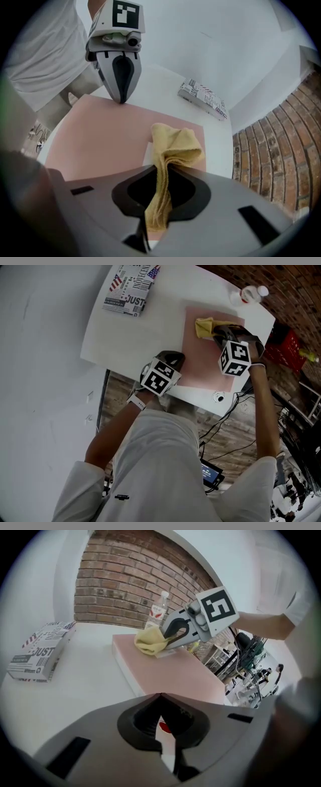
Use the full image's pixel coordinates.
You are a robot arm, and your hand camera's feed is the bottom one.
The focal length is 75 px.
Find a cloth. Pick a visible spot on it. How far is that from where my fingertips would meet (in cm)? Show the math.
Where the fingertips would meet: at (164, 691), depth ≈ 11.0 cm
Cloth: at (150, 641), depth ≈ 18.3 cm
Forward = object depth − fingertip depth = 18.3 − 11.0 = 7.3 cm
Right of the fingertips ≈ -3.2 cm
Down from the fingertips ≈ -9.2 cm
Straight-line distance = √(forward² + right² + down²) = √(7.3² + (-3.2)² + (-9.2)²) = 12.2 cm
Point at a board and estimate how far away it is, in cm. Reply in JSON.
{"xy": [176, 671], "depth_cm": 17.1}
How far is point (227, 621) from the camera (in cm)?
10.2
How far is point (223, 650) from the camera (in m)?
1.393
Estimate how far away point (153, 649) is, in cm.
16.8
